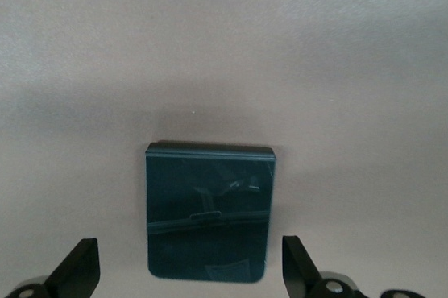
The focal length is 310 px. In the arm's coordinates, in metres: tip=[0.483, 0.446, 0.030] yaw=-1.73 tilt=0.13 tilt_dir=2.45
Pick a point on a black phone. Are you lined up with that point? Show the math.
Black phone: pixel (209, 213)
Going straight down, the gripper lands at: (194, 227)
Gap right in the picture ~ 0.009 m
Gap up in the picture ~ 0.008 m
Picture right, in the arm's axes = (cos(yaw), sin(yaw)) = (cos(-1.73), sin(-1.73)) = (-0.159, -0.987)
Picture up, in the arm's axes = (-sin(yaw), cos(yaw)) = (0.987, -0.159)
Move = gap right * picture right + gap up * picture up = 0.009 * (-0.159, -0.987) + 0.008 * (0.987, -0.159) = (0.006, -0.010) m
New position = tip + move = (0.483, 0.446) + (0.006, -0.010) = (0.489, 0.436) m
Length of the move = sqrt(0.006**2 + (-0.010)**2) = 0.012 m
Lined up (within 0.02 m)? 0.012 < 0.02, so yes
